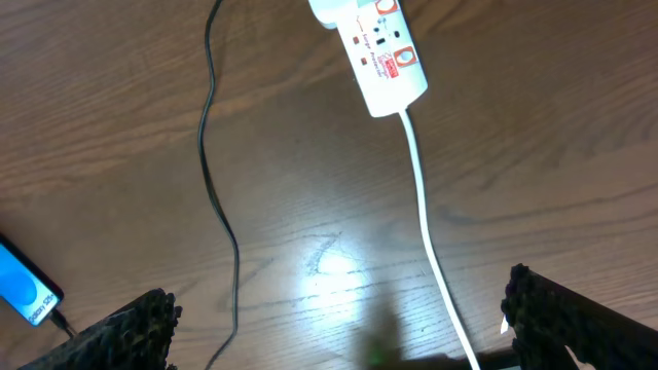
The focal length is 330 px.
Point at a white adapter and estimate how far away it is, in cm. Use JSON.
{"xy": [368, 20], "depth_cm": 32.8}
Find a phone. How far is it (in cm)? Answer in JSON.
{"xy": [31, 292], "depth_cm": 47.7}
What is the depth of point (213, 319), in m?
0.454
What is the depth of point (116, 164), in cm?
42.8
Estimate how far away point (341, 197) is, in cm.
39.5
